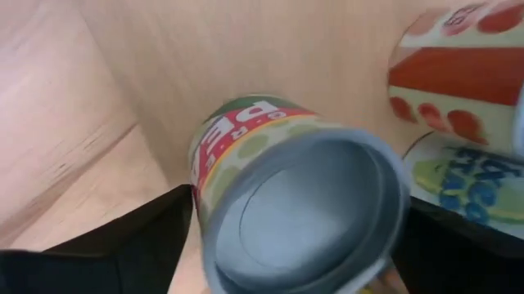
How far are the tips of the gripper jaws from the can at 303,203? Close to 18 mm.
